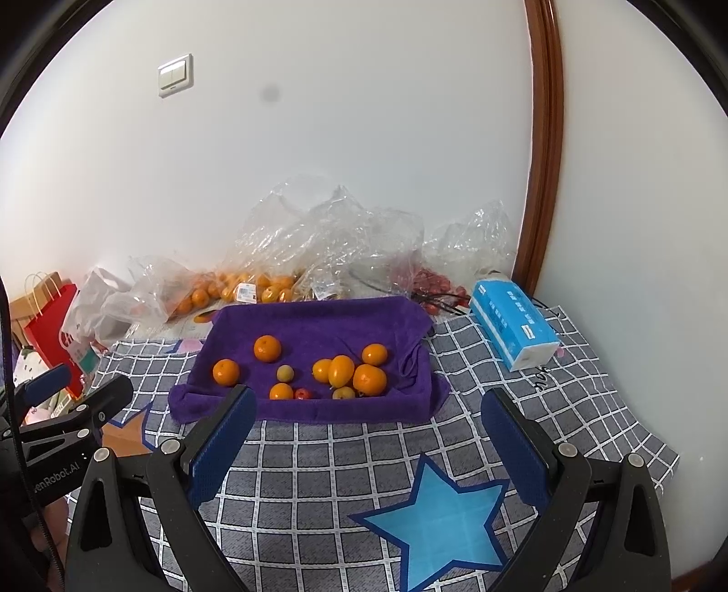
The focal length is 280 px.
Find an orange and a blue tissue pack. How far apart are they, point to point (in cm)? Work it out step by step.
Orange: pixel (370, 379), depth ≈ 33.4 cm
Blue tissue pack: pixel (519, 331), depth ≈ 35.3 cm
Difference in the image plane ≈ 21.6 cm
Depth difference = 35.3 - 33.4 = 1.9 cm
Total distance = sqrt(difference in the image plane^2 + depth difference^2) = sqrt(21.6^2 + 1.9^2) = 21.7 cm
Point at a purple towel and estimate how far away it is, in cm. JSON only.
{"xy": [312, 331], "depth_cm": 45.4}
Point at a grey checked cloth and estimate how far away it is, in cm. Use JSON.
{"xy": [294, 484], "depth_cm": 25.4}
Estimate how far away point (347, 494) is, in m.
0.24
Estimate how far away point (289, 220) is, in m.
0.48
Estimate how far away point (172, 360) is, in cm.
39.4
